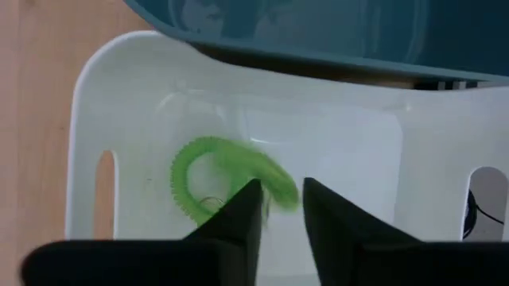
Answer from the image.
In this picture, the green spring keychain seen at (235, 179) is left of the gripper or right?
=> Going by the photo, left.
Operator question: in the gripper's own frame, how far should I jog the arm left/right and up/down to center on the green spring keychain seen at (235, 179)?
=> Go 2.3cm left and 2.1cm down.
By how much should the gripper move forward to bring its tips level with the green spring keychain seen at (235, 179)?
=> 4.6cm forward.
